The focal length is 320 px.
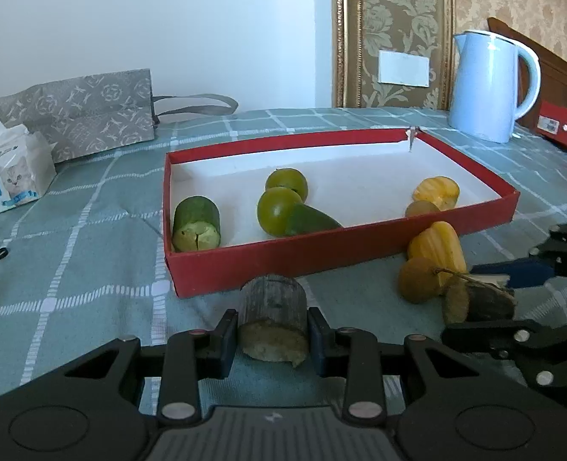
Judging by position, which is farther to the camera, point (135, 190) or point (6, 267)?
point (135, 190)

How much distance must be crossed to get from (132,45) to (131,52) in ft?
0.065

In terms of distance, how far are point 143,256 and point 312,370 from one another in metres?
0.151

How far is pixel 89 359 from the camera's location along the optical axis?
0.075 meters

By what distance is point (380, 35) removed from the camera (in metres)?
0.687

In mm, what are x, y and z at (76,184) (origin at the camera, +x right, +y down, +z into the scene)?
(-267, -61, 347)

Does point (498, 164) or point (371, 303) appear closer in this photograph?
point (371, 303)

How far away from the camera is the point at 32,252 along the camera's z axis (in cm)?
22.5

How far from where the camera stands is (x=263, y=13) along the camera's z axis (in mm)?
666

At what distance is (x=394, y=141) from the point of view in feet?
1.304

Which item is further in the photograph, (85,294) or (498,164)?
(498,164)

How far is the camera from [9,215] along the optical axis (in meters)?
0.285

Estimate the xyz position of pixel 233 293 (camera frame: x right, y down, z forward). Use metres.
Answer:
(-0.031, 0.039, 0.194)

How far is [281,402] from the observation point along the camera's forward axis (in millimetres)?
131

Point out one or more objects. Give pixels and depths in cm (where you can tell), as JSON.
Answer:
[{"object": "small black ring", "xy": [2, 253]}, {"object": "pale blue kettle", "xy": [488, 85], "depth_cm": 50.8}, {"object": "tissue pack", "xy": [0, 179]}, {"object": "red box", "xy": [318, 251], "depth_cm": 19.5}]

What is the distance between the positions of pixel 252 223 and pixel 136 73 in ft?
1.118

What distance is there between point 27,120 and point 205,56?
46.7 centimetres

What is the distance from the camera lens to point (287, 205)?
220 millimetres
